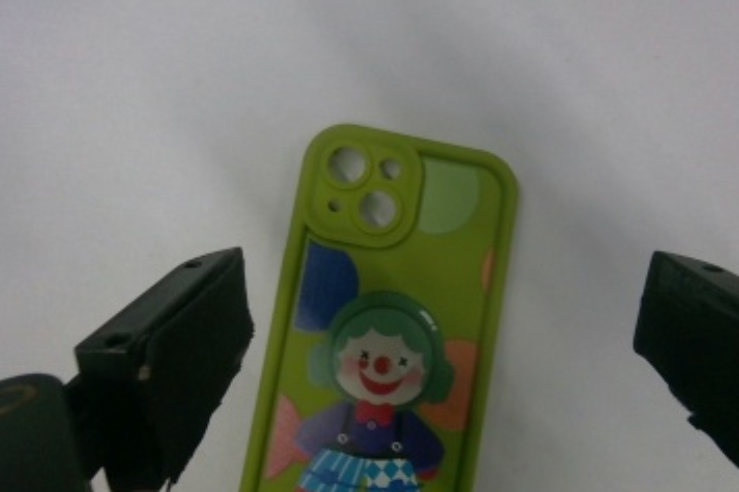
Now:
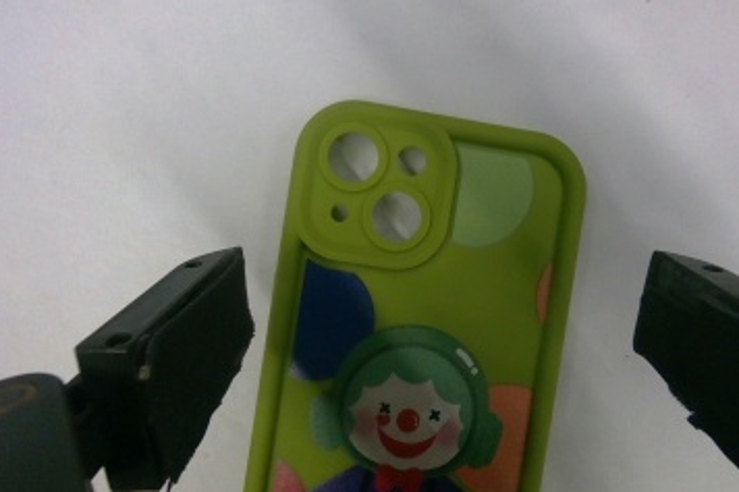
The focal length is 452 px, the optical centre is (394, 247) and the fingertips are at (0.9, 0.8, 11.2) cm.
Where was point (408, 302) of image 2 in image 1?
[384, 273]
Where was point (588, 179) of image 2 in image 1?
[521, 186]
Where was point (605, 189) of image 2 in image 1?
[536, 196]
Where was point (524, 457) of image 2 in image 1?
[471, 396]
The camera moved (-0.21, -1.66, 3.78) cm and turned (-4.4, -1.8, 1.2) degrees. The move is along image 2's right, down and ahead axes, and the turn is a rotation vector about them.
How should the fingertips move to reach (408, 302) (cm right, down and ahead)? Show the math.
Same point in image 1: (384, 273)
Lens distortion: small
With the camera's turn undone = (384, 273) rotated by (4.4, 1.8, -1.2) degrees = (398, 238)
Shift in y = 238 − 302 = -64 px
Pixels from centre = 238 − 247 = -9 px
Depth = (focal length × move down − pixels from centre × move ahead) ÷ shift = (452 × (-1.66) − (-9) × 3.78) ÷ (-64) = (-750.32 − (-34.02)) ÷ (-64) = -716.3 ÷ (-64) = 11.2 cm
Right of the camera = (x − centre x) × depth ÷ focal length = (408 − 394) × 11.2 ÷ 452 = 0.3 cm
Down from the camera = (y − centre y) × depth ÷ focal length = (302 − 247) × 11.2 ÷ 452 = 1.4 cm
Offset = (right, down, depth) − fingertips = (0.3, 1.4, 11.2) − (0.9, 0.8, 11.2) = (-0.6, 0.6, 0.0) cm
Between the fingers? yes
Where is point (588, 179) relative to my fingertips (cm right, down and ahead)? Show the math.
Same point in image 1: (521, 186)
Lens distortion: small
With the camera's turn undone = (521, 186) rotated by (4.4, 1.8, -1.2) degrees = (537, 147)
Shift in x = 537 − 588 = -51 px
Pixels from centre = 537 − 394 = 143 px
Depth = (focal length × move right − pixels from centre × move ahead) ÷ shift = (452 × (-0.21) − 143 × 3.78) ÷ (-51) = (-94.92 − 540.54) ÷ (-51) = -635.46 ÷ (-51) = 12.5 cm
Right of the camera = (x − centre x) × depth ÷ focal length = (588 − 394) × 12.5 ÷ 452 = 5.4 cm
Down from the camera = (y − centre y) × depth ÷ focal length = (179 − 247) × 12.5 ÷ 452 = -1.9 cm
Offset = (right, down, depth) − fingertips = (5.4, -1.9, 12.5) − (0.9, 0.8, 11.2) = (4.5, -2.7, 1.3) cm
Between the fingers? no
